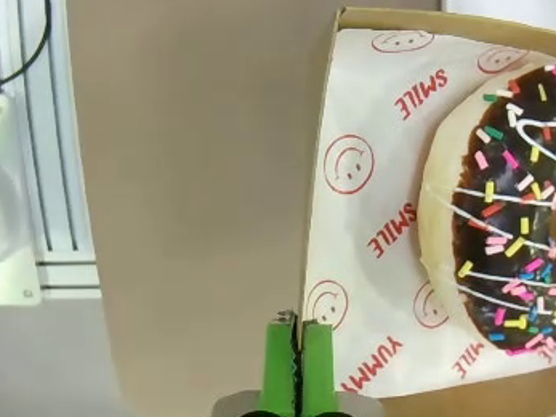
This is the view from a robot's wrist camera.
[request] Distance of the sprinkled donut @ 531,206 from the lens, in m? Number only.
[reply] 0.151
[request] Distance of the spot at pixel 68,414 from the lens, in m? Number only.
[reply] 1.613
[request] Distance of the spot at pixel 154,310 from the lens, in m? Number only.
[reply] 0.471
